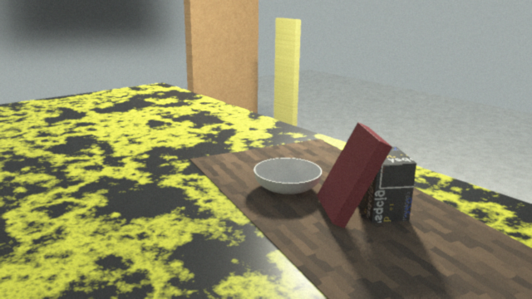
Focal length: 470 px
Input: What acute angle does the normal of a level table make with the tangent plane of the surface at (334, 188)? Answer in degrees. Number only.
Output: 26
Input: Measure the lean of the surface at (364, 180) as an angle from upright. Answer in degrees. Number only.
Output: 0
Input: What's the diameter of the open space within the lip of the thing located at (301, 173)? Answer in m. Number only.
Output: 0.109
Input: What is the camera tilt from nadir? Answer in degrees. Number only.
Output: 70
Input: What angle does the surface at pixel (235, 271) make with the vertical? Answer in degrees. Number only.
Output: 90
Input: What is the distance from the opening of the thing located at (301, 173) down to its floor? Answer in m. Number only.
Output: 0.029
